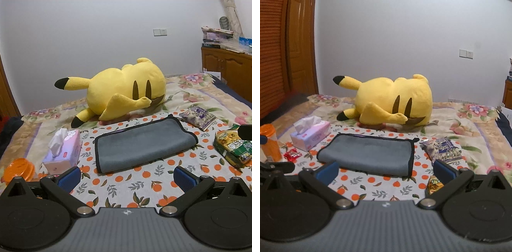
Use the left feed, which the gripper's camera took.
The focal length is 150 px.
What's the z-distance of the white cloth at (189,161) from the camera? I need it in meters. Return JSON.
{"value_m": 0.365}
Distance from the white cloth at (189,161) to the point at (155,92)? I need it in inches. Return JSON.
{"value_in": 15.1}
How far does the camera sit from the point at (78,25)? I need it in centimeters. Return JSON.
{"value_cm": 128.3}
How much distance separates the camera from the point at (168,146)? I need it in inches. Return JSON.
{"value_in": 15.8}
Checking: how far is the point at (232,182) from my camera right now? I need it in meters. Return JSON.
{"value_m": 0.073}
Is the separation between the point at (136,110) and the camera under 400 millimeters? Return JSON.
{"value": false}
